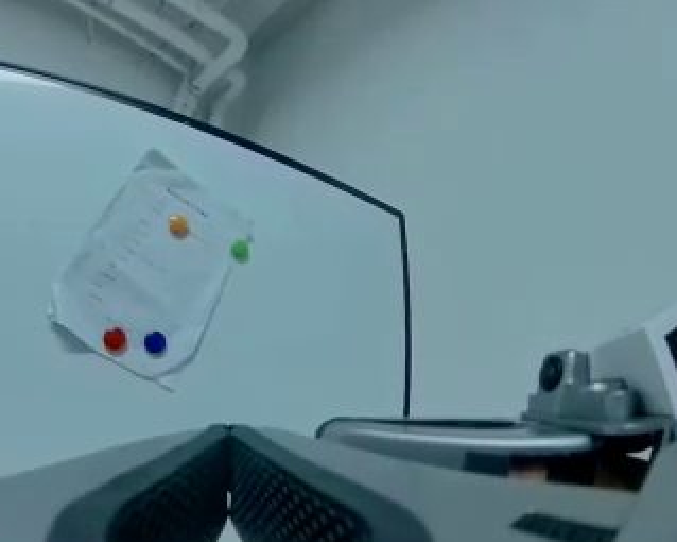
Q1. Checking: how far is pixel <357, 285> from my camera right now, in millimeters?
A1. 662 mm

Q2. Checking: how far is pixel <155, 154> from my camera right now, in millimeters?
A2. 403 mm

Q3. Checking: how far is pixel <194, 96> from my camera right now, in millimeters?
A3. 1433 mm

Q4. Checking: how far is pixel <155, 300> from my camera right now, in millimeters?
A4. 378 mm

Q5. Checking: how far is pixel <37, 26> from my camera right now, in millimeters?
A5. 840 mm

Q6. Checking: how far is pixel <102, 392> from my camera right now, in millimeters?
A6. 302 mm

